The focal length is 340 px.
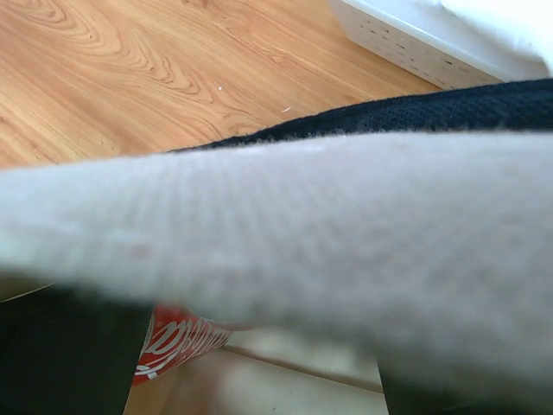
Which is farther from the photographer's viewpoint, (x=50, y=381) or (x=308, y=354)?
(x=308, y=354)

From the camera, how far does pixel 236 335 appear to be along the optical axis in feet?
0.832

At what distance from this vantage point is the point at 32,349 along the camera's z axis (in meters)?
0.070

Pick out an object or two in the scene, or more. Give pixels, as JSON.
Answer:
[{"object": "red drink can", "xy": [173, 341]}]

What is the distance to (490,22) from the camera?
12.8 cm

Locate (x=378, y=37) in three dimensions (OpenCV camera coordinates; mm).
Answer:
(72, -115, 229)

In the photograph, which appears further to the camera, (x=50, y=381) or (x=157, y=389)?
(x=157, y=389)

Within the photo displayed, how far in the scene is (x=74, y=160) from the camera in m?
0.316

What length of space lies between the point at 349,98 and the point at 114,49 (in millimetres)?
236

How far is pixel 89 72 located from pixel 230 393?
1.055 feet

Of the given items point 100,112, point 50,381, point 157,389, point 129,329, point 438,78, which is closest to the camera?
point 50,381

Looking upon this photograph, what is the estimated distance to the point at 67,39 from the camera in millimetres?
344

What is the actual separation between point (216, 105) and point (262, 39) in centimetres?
7.1

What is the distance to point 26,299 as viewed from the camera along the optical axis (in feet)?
0.269

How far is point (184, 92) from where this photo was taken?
302 millimetres

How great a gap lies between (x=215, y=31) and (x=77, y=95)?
0.151 metres

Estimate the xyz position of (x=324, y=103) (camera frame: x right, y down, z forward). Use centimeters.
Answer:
(4.1, -8.2, 27.1)

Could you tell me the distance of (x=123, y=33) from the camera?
0.329 meters
